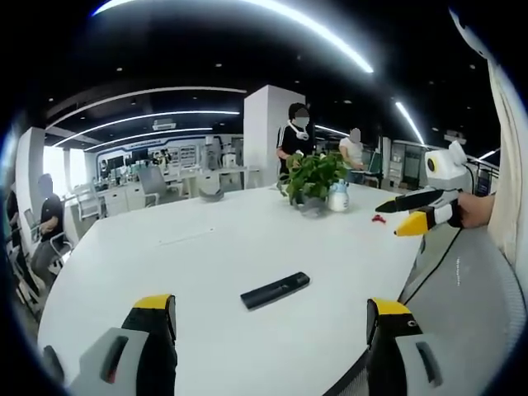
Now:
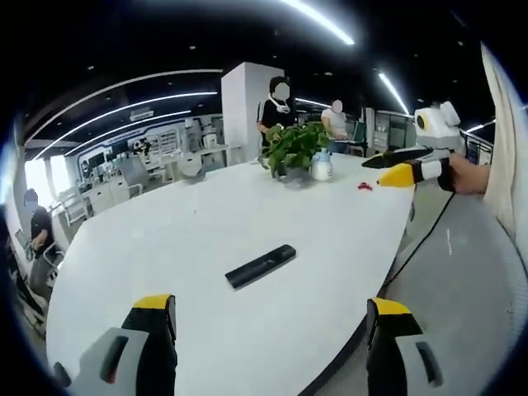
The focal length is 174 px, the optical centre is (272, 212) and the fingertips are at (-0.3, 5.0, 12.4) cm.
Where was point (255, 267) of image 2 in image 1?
[270, 291]
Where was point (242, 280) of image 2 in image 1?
[257, 301]
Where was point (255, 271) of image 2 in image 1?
[270, 294]
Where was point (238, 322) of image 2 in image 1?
[250, 341]
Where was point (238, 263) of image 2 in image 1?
[254, 286]
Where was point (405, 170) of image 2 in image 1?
[420, 219]
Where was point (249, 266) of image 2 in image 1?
[264, 289]
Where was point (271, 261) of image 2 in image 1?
[285, 287]
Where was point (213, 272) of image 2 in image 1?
[227, 291]
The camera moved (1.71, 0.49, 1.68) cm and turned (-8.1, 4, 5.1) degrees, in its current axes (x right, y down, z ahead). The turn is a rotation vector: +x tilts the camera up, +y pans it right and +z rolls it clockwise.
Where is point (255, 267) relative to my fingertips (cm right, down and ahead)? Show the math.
In image 1: (270, 291)
Lens distortion: small
With the camera's turn undone = (270, 291) rotated by (8.1, -4, -5.1) degrees = (264, 263)
Shift in x = 264 - 255 = 9 px, too small to triangulate
Depth ≈ 32.2 cm
Right of the camera ≈ -3.3 cm
Down from the camera ≈ 10.7 cm
Offset = (right, down, depth) - fingertips = (-3.3, 10.7, 32.2) - (-0.3, 5.0, 12.4) = (-3.0, 5.7, 19.8) cm
Is that point where the fingertips would close? no
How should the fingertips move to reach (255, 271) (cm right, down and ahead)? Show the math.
In image 1: (270, 294)
Lens distortion: small
With the camera's turn undone = (270, 294) rotated by (8.1, -4, -5.1) degrees = (264, 266)
Shift in x = 264 - 255 = 9 px, too small to triangulate
Depth ≈ 31.5 cm
Right of the camera ≈ -3.3 cm
Down from the camera ≈ 11.1 cm
Offset = (right, down, depth) - fingertips = (-3.3, 11.1, 31.5) - (-0.3, 5.0, 12.4) = (-3.0, 6.1, 19.1) cm
Is that point where the fingertips would close? no
